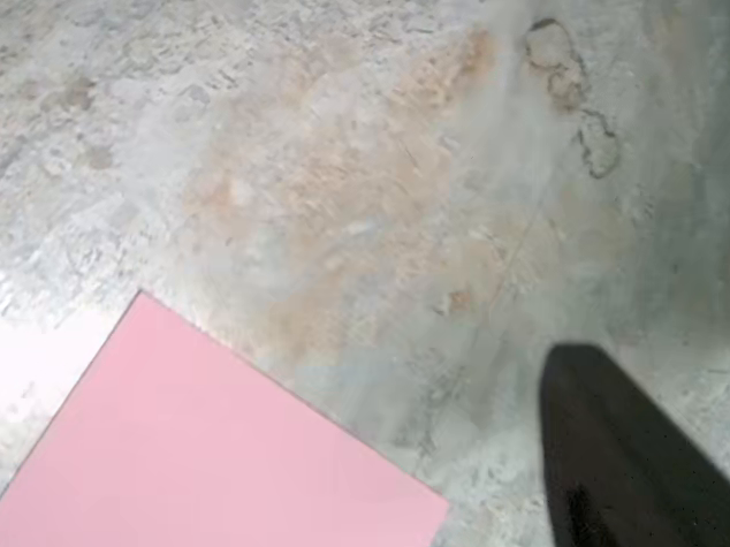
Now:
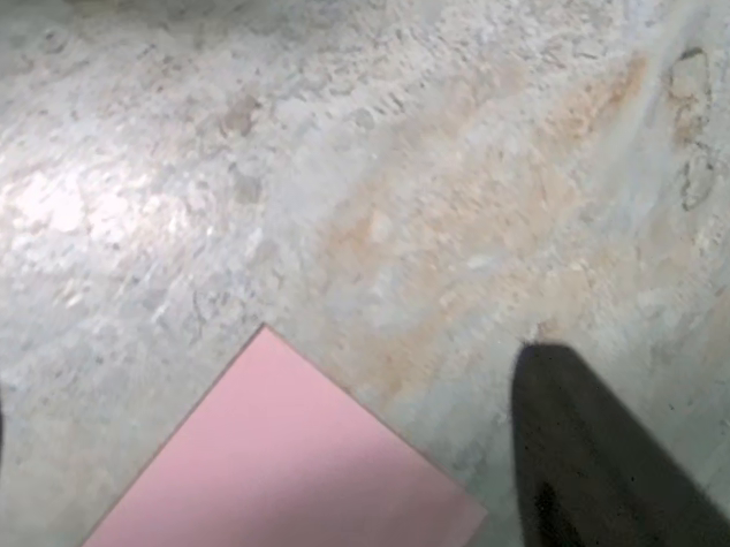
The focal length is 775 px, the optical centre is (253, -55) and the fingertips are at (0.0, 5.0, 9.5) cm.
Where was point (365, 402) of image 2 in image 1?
[266, 366]
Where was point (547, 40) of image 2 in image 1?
[372, 19]
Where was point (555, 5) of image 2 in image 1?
out of view
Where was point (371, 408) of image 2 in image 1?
[274, 374]
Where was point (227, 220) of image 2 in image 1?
[85, 183]
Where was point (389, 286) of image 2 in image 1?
[265, 248]
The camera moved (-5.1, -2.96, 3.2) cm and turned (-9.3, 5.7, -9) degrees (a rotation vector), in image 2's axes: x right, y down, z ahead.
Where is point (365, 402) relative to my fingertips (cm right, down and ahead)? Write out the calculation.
In image 1: (266, 366)
Lens distortion: small
With the camera's turn undone = (266, 366) rotated by (9.3, -5.7, 9) degrees = (138, 209)
Shift in x = 138 - 365 = -227 px
Pixels from centre = 138 - 253 = -115 px
Depth = (focal length × move right - pixels from centre × move ahead) / shift = (775 × (-5.1) - (-115) × 3.2) / (-227) = (-3952.5 - (-368)) / (-227) = -3584.5 / (-227) = 15.8 cm
Right of the camera ≈ 2.3 cm
Down from the camera ≈ 8.7 cm
From the fingertips = (right, down, depth) - fingertips = (2.3, 8.7, 15.8) - (0.0, 5.0, 9.5) = (2.3, 3.7, 6.3) cm
Would the fingertips close on that exact spot? no
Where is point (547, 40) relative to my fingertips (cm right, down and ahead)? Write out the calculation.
In image 1: (372, 19)
Lens distortion: small
With the camera's turn undone = (372, 19) rotated by (9.3, -5.7, 9) degrees = (291, -95)
Shift in x = 291 - 547 = -256 px
Pixels from centre = 291 - 253 = 38 px
Depth = (focal length × move right - pixels from centre × move ahead) / shift = (775 × (-5.1) - 38 × 3.2) / (-256) = (-3952.5 - 121.6) / (-256) = -4074.1 / (-256) = 15.9 cm
Right of the camera ≈ 6.0 cm
Down from the camera ≈ 1.8 cm
From the fingertips = (right, down, depth) - fingertips = (6.0, 1.8, 15.9) - (0.0, 5.0, 9.5) = (6.0, -3.2, 6.4) cm
Would the fingertips close on that exact spot? no
